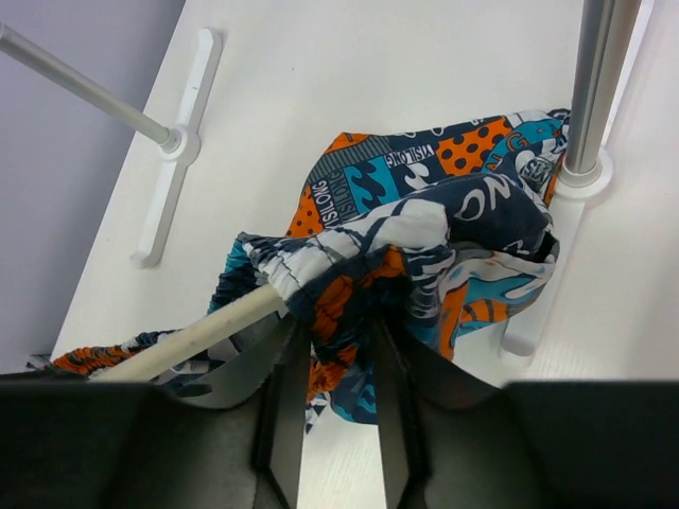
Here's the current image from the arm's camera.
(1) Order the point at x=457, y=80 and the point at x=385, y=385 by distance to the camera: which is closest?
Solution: the point at x=385, y=385
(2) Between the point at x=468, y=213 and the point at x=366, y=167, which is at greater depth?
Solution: the point at x=366, y=167
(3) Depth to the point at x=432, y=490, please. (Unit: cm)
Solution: 6.1cm
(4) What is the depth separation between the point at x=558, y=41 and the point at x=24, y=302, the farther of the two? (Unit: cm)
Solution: 20.5cm
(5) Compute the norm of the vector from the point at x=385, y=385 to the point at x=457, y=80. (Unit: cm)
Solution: 45.3cm
